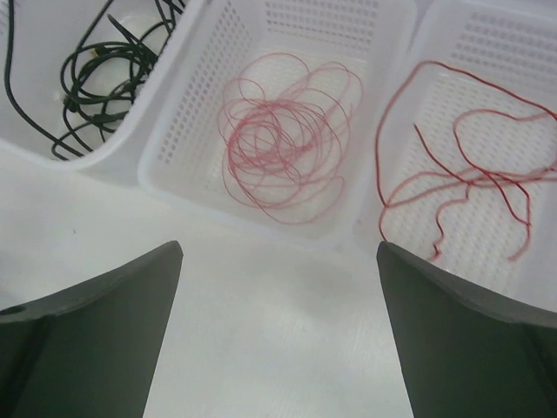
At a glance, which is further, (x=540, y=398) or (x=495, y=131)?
(x=495, y=131)

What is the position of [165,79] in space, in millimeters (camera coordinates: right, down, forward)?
(-136, -160, 403)

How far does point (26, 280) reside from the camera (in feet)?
1.71

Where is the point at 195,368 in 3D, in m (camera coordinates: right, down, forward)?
(-0.113, 0.209, 0.455)

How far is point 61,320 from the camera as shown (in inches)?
2.81

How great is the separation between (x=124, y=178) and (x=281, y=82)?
278 mm

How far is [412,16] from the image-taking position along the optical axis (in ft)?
1.37

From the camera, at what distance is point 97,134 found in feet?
1.81

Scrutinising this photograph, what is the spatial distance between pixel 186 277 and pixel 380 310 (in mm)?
270

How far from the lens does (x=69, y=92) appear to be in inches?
20.80

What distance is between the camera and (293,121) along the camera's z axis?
51.3 cm

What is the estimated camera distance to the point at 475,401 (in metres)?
0.08

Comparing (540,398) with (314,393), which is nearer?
(540,398)

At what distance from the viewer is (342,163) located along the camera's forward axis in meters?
0.48

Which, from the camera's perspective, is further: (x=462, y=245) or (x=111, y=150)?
(x=462, y=245)

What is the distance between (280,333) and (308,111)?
0.32m

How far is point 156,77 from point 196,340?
1.124 ft
